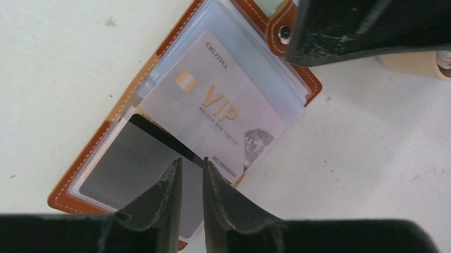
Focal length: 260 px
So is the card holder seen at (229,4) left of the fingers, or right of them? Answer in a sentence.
I'm going with right.

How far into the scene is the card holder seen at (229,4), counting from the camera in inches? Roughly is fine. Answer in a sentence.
The camera is 5 in from the card holder seen at (229,4).

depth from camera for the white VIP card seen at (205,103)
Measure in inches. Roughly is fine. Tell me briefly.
6 in from the camera.

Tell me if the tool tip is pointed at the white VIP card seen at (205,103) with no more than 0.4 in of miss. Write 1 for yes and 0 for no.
0

